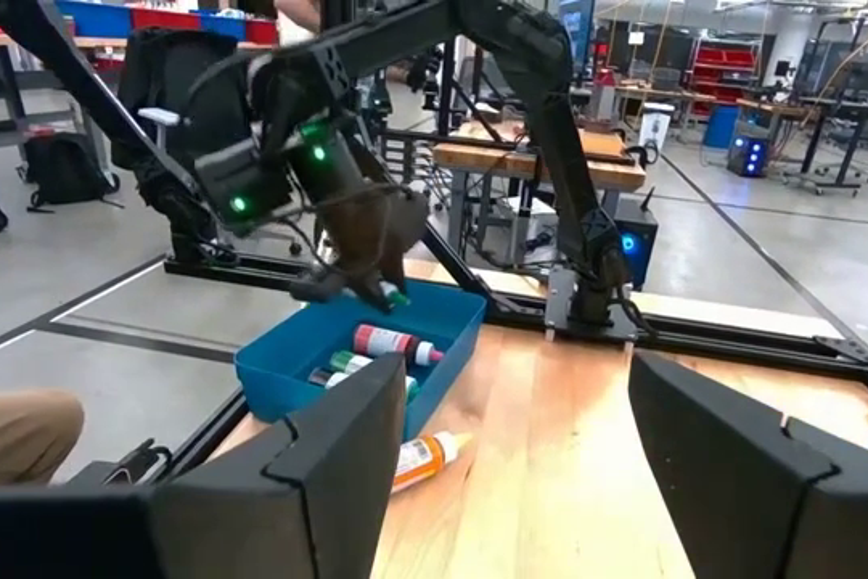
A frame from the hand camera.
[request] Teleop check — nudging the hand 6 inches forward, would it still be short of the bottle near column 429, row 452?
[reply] Yep
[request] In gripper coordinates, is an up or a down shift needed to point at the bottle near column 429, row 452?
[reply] You'd move down.
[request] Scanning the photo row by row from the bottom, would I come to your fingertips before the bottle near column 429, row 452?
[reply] Nope.
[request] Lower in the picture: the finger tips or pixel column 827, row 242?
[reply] In the picture, the finger tips appear lower than pixel column 827, row 242.
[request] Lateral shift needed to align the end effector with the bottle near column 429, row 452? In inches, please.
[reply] Around 2.0 inches to the left.
